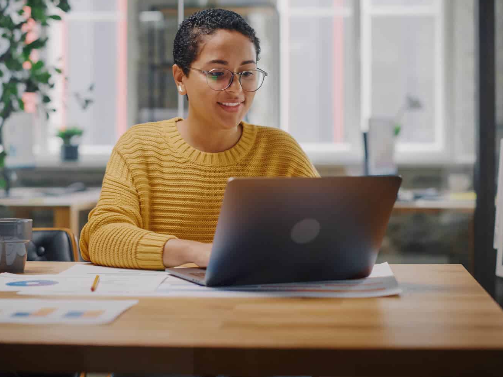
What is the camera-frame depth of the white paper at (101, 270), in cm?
116.8
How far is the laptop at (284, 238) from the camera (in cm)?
95.5
